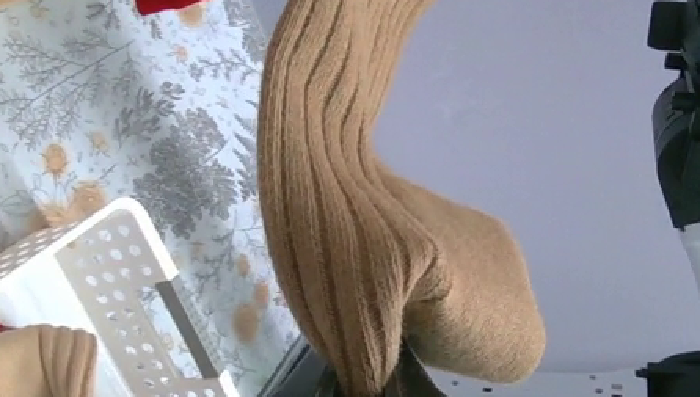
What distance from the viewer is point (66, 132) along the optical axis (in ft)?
1.64

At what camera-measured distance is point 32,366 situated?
1.218ft

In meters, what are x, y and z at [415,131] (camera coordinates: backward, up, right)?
(-0.840, 0.082, 0.081)

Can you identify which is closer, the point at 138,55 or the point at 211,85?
the point at 138,55

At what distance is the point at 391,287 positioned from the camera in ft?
0.39

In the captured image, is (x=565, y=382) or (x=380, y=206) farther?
(x=565, y=382)

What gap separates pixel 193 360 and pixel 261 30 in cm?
42.0

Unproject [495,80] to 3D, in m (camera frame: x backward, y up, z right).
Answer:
(-0.781, 0.134, 0.167)

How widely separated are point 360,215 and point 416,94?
0.71 metres

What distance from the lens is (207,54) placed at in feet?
2.19

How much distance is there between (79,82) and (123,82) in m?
0.05

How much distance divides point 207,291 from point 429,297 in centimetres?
49.8

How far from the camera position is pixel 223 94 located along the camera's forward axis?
681mm

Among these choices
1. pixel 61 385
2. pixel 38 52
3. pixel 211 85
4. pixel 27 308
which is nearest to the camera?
pixel 61 385

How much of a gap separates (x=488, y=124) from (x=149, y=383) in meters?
0.50

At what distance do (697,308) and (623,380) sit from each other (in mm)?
373

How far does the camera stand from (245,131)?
0.70m

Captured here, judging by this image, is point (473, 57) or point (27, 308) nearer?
point (27, 308)

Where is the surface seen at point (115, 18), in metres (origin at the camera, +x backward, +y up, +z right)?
(-0.565, 0.146, -0.191)

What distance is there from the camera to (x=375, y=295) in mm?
118

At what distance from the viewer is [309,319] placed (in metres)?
0.12

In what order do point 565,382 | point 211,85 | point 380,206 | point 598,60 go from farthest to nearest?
point 598,60 → point 211,85 → point 565,382 → point 380,206

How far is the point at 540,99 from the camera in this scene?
77.5 centimetres
